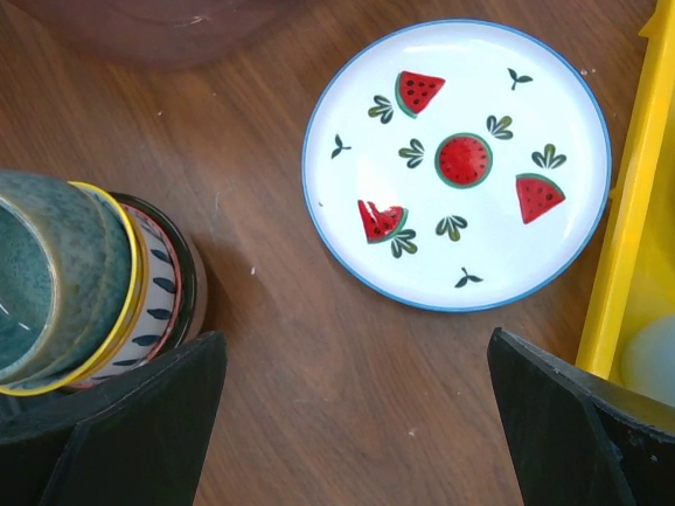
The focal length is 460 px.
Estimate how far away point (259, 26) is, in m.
0.365
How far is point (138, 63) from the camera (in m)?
0.370
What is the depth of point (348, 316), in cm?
33.6
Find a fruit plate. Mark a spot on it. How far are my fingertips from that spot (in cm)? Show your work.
Where the fingertips would meet: at (355, 340), depth ≈ 14.9 cm
Fruit plate: at (458, 164), depth ≈ 32.1 cm
Ahead = object depth - fingertip depth = 32.1 - 14.9 = 17.2 cm
Right of the fingertips ≈ 7.0 cm
Down from the fingertips ≈ -10.2 cm
Total distance = sqrt(ahead^2 + right^2 + down^2) = sqrt(17.2^2 + 7.0^2 + (-10.2)^2) = 21.2 cm
